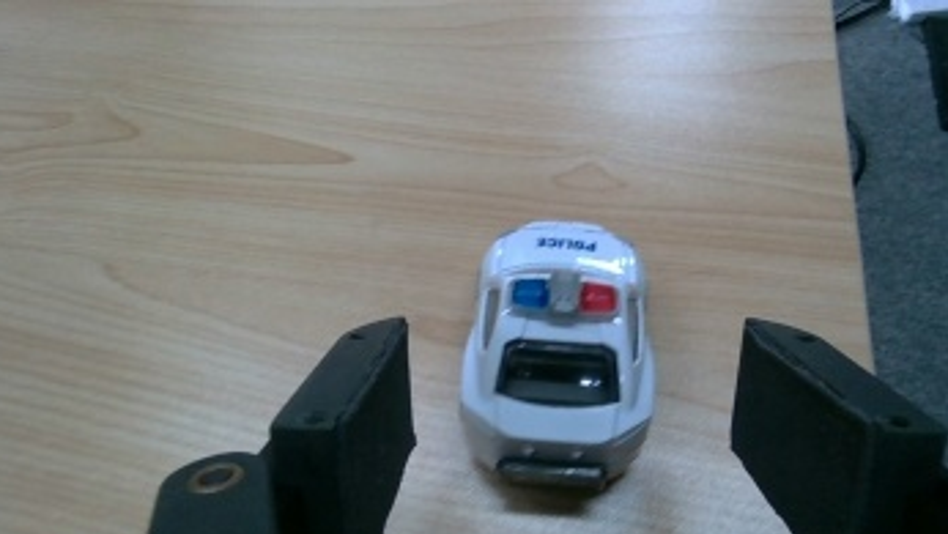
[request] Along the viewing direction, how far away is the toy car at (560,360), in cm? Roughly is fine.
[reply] It's about 12 centimetres away.
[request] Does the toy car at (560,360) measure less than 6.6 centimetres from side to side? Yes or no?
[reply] Yes
